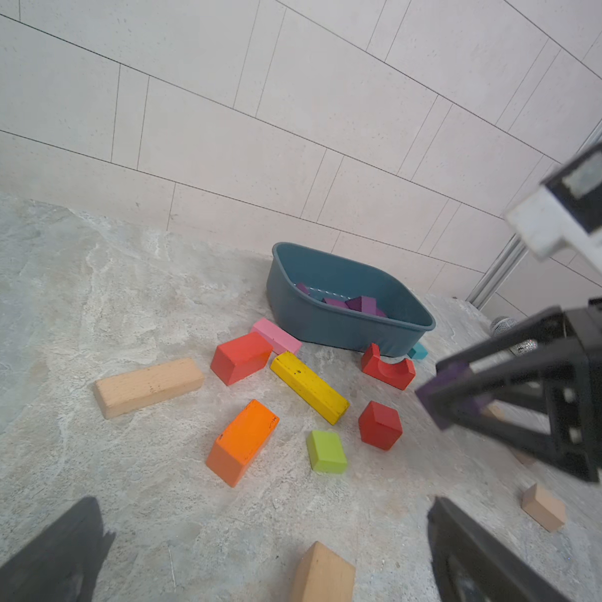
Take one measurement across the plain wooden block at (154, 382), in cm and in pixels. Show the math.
Real size: about 9.1 cm
Endpoints: (97, 401), (197, 368)
Apparent size = sqrt((197 - 97)^2 + (401 - 368)^2) = 105 px
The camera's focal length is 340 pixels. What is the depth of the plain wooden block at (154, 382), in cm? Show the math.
Distance = focal length * real size / apparent size = 340 * 9.1 / 105 = 29.5 cm
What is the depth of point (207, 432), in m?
0.30
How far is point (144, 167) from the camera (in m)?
0.56
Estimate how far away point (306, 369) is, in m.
0.40
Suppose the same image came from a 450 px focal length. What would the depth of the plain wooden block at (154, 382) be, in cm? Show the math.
Distance = focal length * real size / apparent size = 450 * 9.1 / 105 = 39.0 cm
